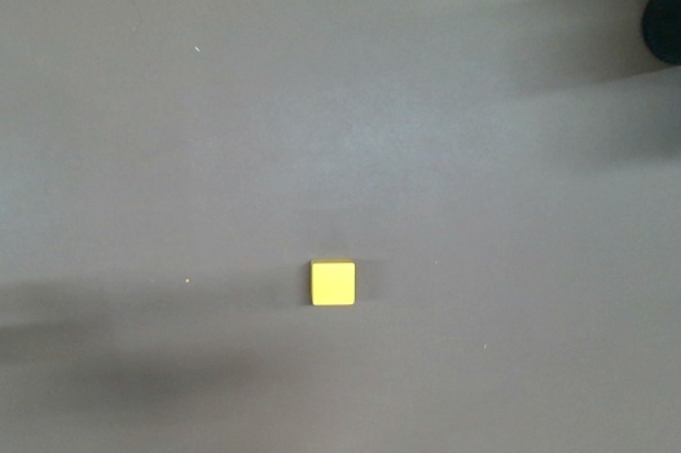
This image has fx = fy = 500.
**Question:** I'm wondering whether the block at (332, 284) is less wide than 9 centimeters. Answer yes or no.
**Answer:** Yes.

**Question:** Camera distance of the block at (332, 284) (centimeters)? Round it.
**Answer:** 59 centimeters.

